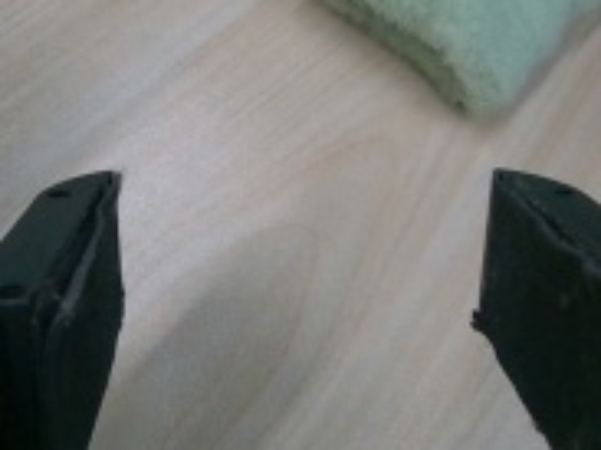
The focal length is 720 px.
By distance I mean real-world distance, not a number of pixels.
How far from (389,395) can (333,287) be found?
2.3cm

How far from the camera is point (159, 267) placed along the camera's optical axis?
13.6cm

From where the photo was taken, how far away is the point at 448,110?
170 millimetres

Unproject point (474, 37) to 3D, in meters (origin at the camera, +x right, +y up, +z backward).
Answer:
(0.040, 0.044, -0.166)

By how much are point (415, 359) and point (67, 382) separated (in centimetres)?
8.3

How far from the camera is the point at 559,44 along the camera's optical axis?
0.186 meters

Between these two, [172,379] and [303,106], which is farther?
[303,106]

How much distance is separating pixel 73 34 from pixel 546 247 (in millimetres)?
114

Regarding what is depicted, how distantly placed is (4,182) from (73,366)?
7.3cm

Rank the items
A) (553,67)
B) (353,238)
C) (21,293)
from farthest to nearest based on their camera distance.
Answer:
1. (553,67)
2. (353,238)
3. (21,293)

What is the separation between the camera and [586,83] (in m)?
0.184

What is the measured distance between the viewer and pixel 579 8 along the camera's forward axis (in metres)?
0.189

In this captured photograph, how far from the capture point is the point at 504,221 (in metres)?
0.097

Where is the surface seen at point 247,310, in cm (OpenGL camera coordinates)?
(-1.0, -1.6, -13.7)

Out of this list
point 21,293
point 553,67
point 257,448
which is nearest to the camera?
point 21,293

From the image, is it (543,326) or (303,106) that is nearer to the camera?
(543,326)

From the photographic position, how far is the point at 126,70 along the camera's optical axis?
0.504 ft

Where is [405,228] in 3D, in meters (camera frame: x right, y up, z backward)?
(0.022, 0.000, -0.154)

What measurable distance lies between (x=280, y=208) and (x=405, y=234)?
1.06 inches

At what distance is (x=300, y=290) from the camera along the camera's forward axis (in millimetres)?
142

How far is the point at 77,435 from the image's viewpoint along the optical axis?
77 mm

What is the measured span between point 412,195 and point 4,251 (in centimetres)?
9.9
